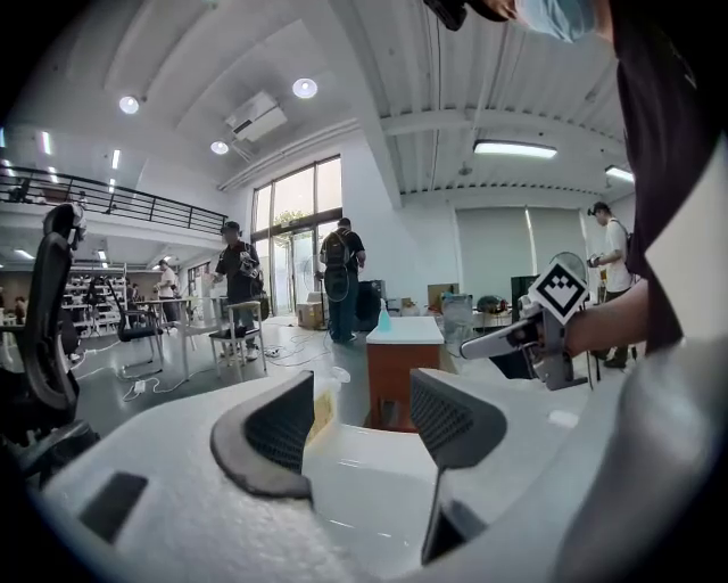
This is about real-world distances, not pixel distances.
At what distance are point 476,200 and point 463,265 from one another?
1408 mm

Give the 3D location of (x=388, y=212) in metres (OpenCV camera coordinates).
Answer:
(0.529, -1.634, 3.518)

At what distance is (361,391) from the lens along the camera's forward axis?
1188 mm

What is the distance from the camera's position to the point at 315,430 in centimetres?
24.9

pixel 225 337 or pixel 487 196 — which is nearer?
pixel 225 337

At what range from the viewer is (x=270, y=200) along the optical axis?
4.863 m

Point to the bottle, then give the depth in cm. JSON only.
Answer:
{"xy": [325, 404], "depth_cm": 28.2}

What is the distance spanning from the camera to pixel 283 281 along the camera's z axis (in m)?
4.796

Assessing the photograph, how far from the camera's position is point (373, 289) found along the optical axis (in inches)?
113.46

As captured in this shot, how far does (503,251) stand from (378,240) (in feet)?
8.856

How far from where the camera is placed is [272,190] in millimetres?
4860

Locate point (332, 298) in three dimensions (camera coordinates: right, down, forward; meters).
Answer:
(-0.417, 0.147, 2.264)

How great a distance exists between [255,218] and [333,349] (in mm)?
5447

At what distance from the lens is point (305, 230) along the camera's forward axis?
14.570 ft

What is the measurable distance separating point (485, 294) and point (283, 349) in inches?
148.14

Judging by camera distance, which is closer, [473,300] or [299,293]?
[473,300]

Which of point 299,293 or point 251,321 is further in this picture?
point 299,293

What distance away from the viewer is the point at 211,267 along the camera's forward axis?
509.7 centimetres
